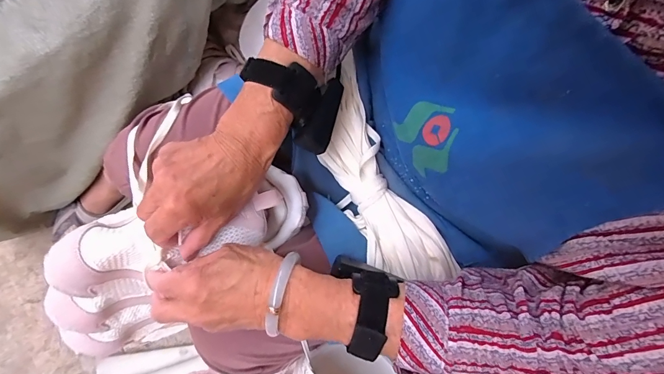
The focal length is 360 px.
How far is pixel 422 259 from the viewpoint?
36.6 cm

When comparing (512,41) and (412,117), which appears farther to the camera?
(412,117)

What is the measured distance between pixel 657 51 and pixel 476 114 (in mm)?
104

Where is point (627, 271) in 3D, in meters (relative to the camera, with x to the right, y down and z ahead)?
(0.165, 0.047, 0.203)

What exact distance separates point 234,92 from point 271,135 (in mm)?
116

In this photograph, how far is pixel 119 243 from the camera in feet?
1.03

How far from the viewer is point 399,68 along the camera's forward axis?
1.095 feet

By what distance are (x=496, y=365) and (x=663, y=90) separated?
19.0 cm

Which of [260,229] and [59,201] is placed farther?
[59,201]

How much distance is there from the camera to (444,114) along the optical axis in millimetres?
289

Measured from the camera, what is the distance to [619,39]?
0.550 ft

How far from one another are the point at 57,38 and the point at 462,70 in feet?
1.75

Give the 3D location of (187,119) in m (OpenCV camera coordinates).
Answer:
(-0.148, -0.069, 0.375)

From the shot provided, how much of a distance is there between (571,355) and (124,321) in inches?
15.28

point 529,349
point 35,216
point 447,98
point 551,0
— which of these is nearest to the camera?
point 551,0

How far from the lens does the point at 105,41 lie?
52.3cm

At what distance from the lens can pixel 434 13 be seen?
0.27m

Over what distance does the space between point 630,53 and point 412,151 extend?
164 millimetres

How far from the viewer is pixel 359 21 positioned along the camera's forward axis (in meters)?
0.31

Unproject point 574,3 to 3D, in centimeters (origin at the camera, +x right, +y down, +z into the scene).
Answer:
(11.3, -8.5, 17.0)

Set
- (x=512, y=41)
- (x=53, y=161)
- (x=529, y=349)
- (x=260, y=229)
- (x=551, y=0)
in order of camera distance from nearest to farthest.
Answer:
1. (x=551, y=0)
2. (x=512, y=41)
3. (x=529, y=349)
4. (x=260, y=229)
5. (x=53, y=161)

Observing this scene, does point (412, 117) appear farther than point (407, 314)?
Yes

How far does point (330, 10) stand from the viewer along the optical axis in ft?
0.96
